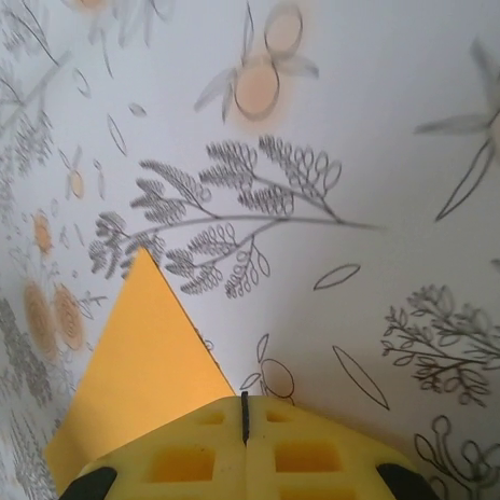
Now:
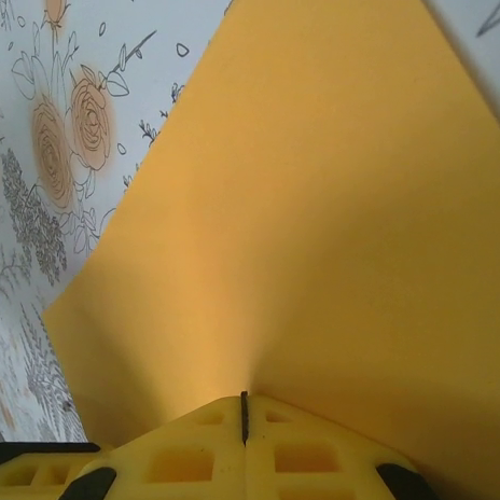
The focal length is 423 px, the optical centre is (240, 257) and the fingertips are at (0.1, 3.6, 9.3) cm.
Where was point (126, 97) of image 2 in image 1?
[91, 320]
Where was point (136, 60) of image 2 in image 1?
[96, 305]
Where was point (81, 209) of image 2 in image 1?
[62, 367]
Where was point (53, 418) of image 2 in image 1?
out of view
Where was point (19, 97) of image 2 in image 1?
[14, 271]
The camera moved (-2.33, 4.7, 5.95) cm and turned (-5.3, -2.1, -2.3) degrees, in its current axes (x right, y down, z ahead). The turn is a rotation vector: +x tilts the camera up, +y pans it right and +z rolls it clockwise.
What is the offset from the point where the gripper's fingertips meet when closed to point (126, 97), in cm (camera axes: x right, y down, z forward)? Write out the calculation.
In image 1: (91, 320)
Lens distortion: small
Without the rotation = (91, 320) rotated by (5.3, 2.1, 2.3) degrees = (108, 274)
Parallax in y = 274 - 97 = 177 px
Pixels from centre = 274 - 257 = 17 px
Depth = (focal length * move down - pixels from centre * move ahead) / parallax = (423 * 4.7 - 17 * 5.95) / 177 = (1988.1 - 101.15) / 177 = 1886.95 / 177 = 10.7 cm
Right of the camera = (x - centre x) * depth / focal length = (126 - 240) * 10.7 / 423 = -2.9 cm
Down from the camera = (y - centre y) * depth / focal length = (97 - 257) * 10.7 / 423 = -4.0 cm
From the fingertips = (right, down, depth) - fingertips = (-2.9, -4.0, 10.7) - (0.1, 3.6, 9.3) = (-3.0, -7.6, 1.4) cm
Between the fingers? no
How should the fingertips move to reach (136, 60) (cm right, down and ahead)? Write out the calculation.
In image 1: (96, 305)
Lens distortion: small
Without the rotation = (96, 305) rotated by (5.3, 2.1, 2.3) degrees = (113, 260)
Parallax in y = 260 - 60 = 200 px
Pixels from centre = 260 - 257 = 3 px
Depth = (focal length * move down - pixels from centre * move ahead) / parallax = (423 * 4.7 - 3 * 5.95) / 200 = (1988.1 - 17.85) / 200 = 1970.25 / 200 = 9.9 cm
Right of the camera = (x - centre x) * depth / focal length = (136 - 240) * 9.9 / 423 = -2.4 cm
Down from the camera = (y - centre y) * depth / focal length = (60 - 257) * 9.9 / 423 = -4.6 cm
From the fingertips = (right, down, depth) - fingertips = (-2.4, -4.6, 9.9) - (0.1, 3.6, 9.3) = (-2.5, -8.2, 0.6) cm
Between the fingers? no
